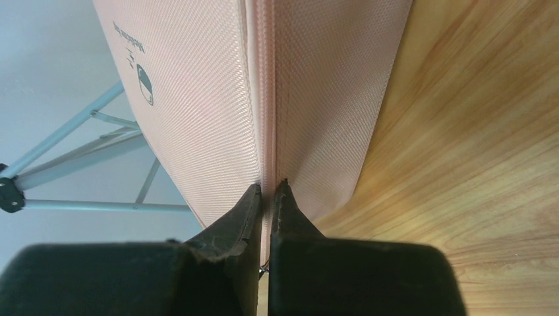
Determine whether the spot at [246, 180] is located at a distance greater than 0.08 m from the camera. Write 1 for yes and 0 for no.
=> 1
Tell me how far into the scene the spot at [503, 272] sits, measured from the camera. (in m) Round it.
=> I'd estimate 0.15 m.
For this image, determine the depth of the spot at [275, 177]. (in m) Round it.
=> About 0.13 m.
Which one is more in the foreground, the spot at [235, 120] or the spot at [436, 242]?
=> The spot at [235, 120] is closest.
the camera and the spot at [416, 220] less than 0.33 m apart? Write 1 for yes and 0 for no.
=> 1
If you stretched a string from the spot at [436, 242] straight to the spot at [503, 272], how long would it be (m)? Round it.
=> I'd say 0.04 m.
Estimate the true distance between the spot at [378, 52] and the spot at [246, 180]. (in m) Round it.
=> ~0.09 m
Depth estimate for the spot at [378, 52], please. (in m) Round it.
=> Estimated at 0.13 m.
